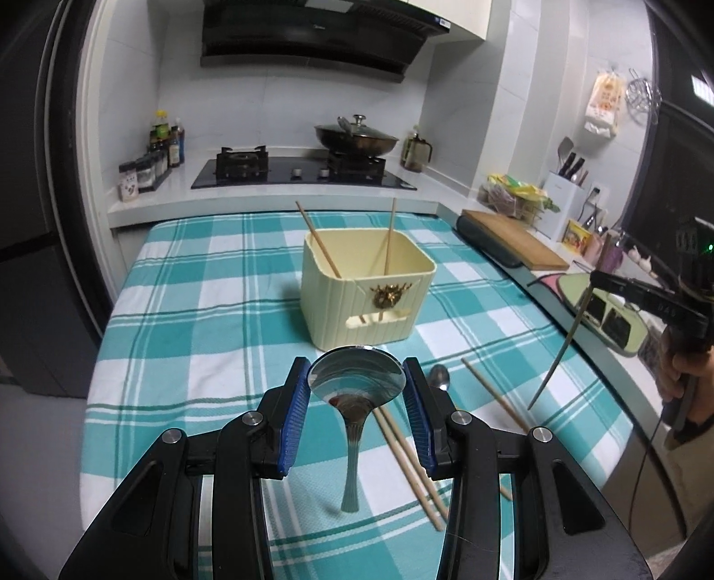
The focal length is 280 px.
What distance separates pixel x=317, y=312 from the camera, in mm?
349 millimeters.
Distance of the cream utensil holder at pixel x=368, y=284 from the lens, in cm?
31.8 centimeters.
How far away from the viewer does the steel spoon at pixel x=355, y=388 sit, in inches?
4.0 inches.
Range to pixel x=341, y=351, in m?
0.103 meters.
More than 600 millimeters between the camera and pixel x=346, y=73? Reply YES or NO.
YES.
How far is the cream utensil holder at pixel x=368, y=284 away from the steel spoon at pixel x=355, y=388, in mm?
221 millimeters.
